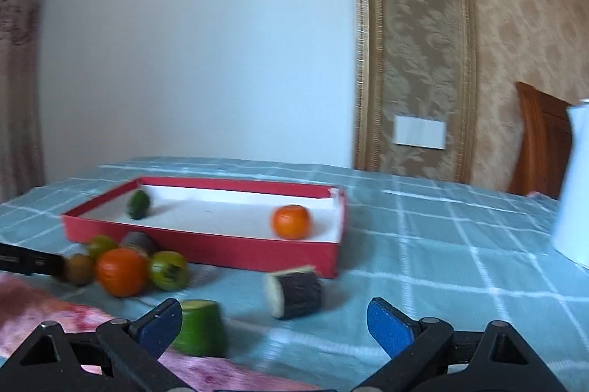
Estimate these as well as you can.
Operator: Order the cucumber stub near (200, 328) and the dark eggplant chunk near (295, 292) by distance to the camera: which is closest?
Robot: the cucumber stub
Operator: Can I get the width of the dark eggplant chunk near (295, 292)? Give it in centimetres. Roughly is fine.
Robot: 4 cm
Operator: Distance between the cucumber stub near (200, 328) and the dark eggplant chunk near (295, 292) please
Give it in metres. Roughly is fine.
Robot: 0.07 m
